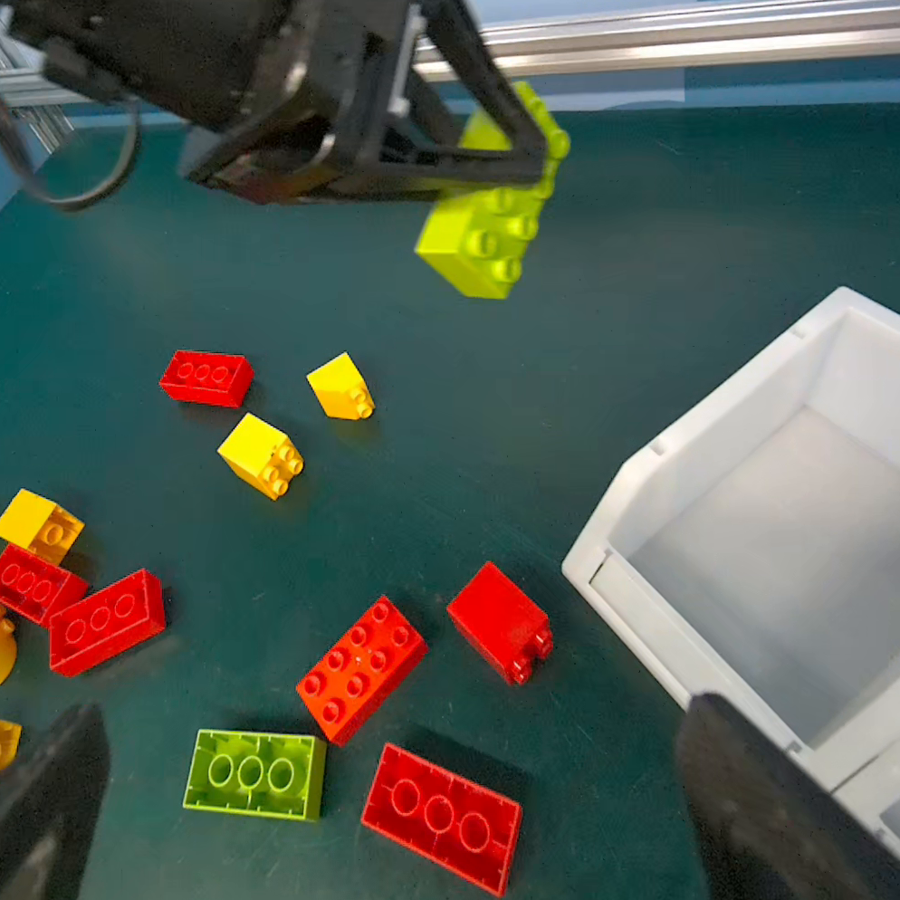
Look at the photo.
From the camera's view, which way should the upturned green lego seen at column 254, row 775 not be slid if it is meant to get closer to the lime green lego seen at column 484, row 244 sideways: right or left? Answer: left
Suppose someone stood far beyond both objects, looking straight back toward the camera. Which would be farther from them, the lime green lego seen at column 484, row 244 or the upturned green lego seen at column 254, row 775? Answer: the lime green lego
Would the lime green lego seen at column 484, row 244 lead if the lime green lego seen at column 484, row 244 and the upturned green lego seen at column 254, row 775 got reeled in toward the camera together? Answer: yes
If the upturned green lego seen at column 254, row 775 and the lime green lego seen at column 484, row 244 traded places, would the upturned green lego seen at column 254, row 775 then be on the right or left of the lime green lego seen at column 484, row 244 in the photo? Answer: right
